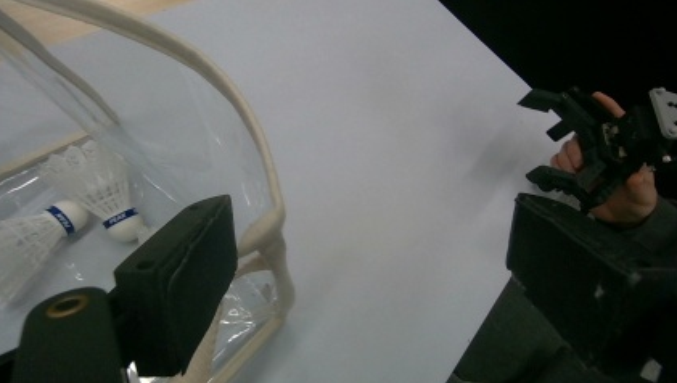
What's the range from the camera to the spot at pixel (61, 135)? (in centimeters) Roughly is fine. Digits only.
31
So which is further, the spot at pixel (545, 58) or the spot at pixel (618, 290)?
spot at pixel (545, 58)
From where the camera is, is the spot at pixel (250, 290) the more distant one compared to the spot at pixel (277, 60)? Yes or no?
No.
